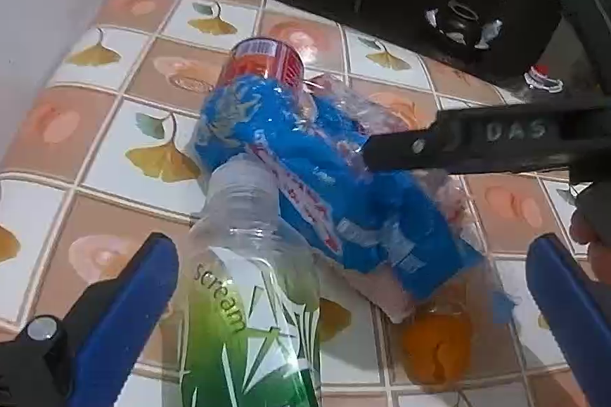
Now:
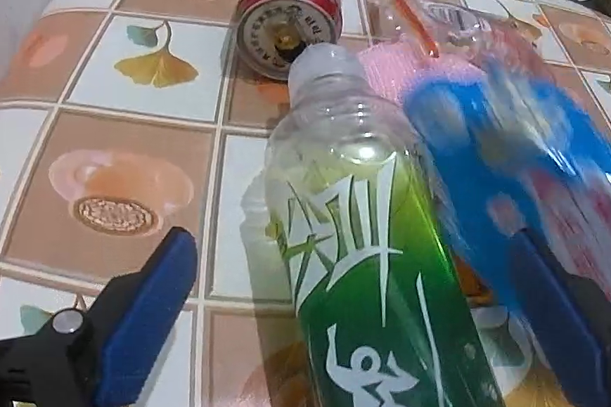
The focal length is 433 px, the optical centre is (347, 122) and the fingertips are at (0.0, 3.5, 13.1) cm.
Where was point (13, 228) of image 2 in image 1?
[36, 301]
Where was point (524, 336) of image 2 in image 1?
out of view
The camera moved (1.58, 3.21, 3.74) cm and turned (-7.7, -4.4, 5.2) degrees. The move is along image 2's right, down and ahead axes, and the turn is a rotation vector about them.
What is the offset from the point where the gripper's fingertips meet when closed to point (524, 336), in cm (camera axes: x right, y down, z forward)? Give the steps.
Match in image 1: out of view, so can't triangulate
Depth ~ 17.5 cm
Right of the camera ~ 8.4 cm
Down from the camera ~ 10.2 cm
Offset = (right, down, depth) - fingertips = (8.4, 10.2, 17.5) - (0.0, 3.5, 13.1) = (8.4, 6.7, 4.4) cm
Between the fingers? no
